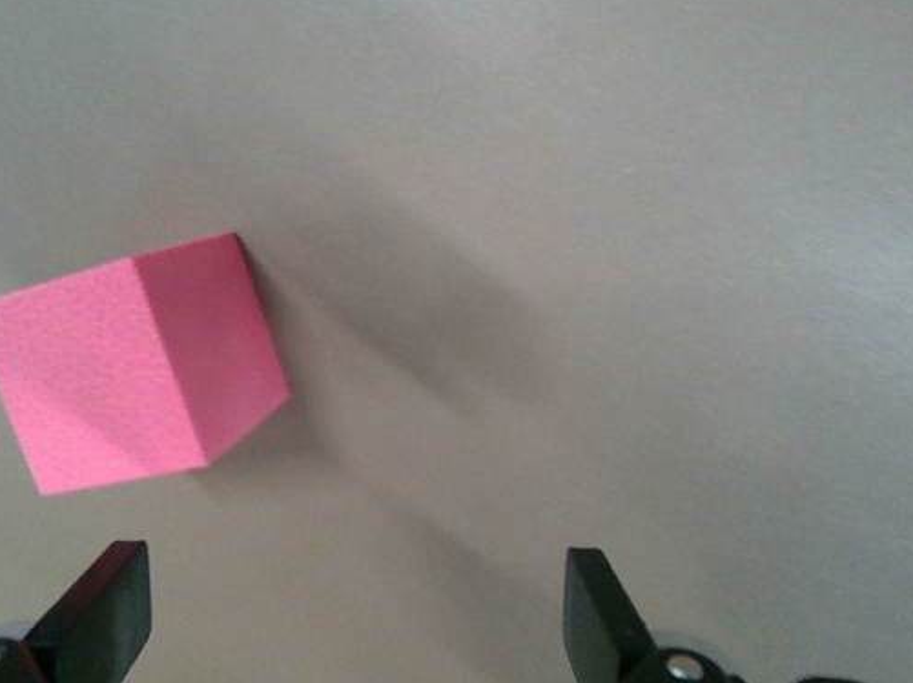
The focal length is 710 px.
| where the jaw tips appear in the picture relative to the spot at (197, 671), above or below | above |
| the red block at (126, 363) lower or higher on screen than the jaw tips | higher |
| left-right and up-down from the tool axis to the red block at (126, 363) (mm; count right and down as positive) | (-64, -47) |
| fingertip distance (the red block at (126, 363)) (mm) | 85 |
